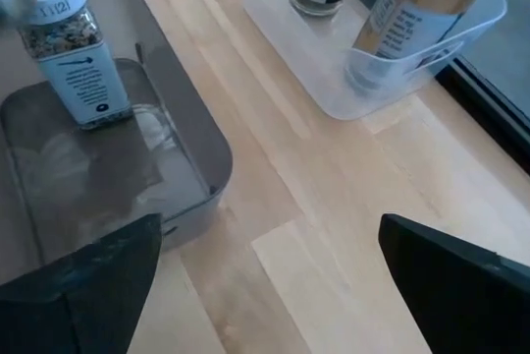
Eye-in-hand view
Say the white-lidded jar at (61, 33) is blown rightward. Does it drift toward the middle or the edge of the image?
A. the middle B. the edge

A

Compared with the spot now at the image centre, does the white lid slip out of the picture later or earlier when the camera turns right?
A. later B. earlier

B

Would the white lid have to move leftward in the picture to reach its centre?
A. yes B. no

B

